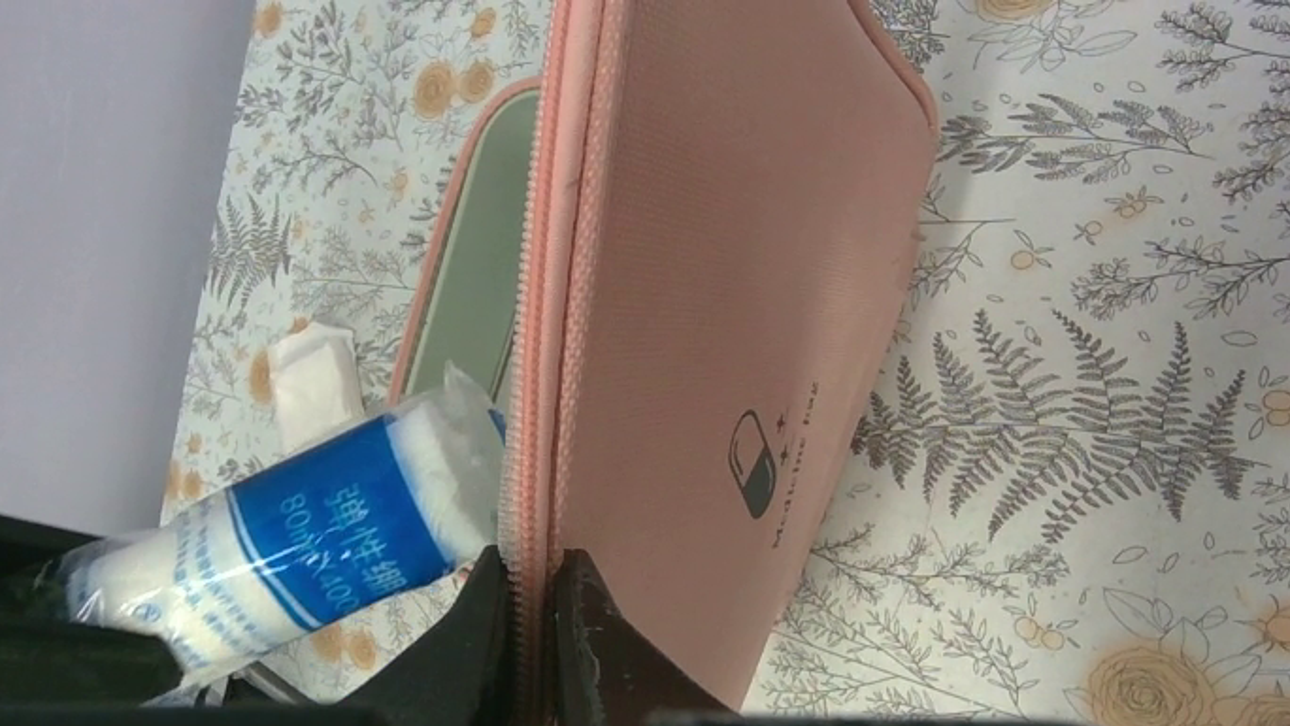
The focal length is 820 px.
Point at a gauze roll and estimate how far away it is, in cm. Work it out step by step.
Position in the image: (366, 517)
Endpoints: (263, 472), (335, 619)
Span in the image = sqrt((335 - 263)**2 + (619 - 472)**2) = 164 px
Physical span ~ 3.2 cm
Depth = focal length * physical span / span in the image = 820 * 3.2 / 164 = 16.0 cm
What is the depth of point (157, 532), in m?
0.160
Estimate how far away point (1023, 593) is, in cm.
35.1
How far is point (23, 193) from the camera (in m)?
0.637
